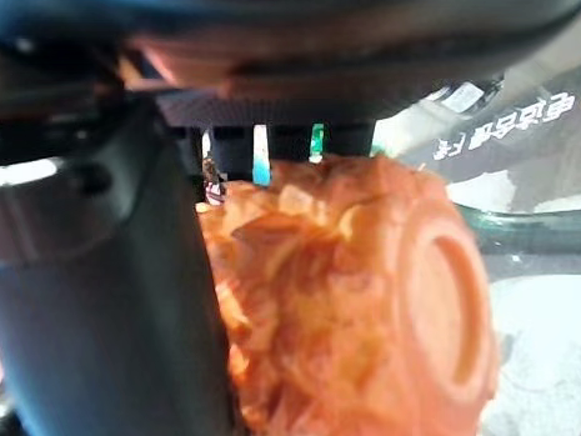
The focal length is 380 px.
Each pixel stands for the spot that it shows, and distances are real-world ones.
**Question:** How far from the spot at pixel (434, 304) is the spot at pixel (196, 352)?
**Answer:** Straight line: 4.8 centimetres.

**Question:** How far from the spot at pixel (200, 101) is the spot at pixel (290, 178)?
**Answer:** Straight line: 2.7 centimetres.

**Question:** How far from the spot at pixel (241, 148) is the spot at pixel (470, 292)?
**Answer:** Straight line: 8.2 centimetres.

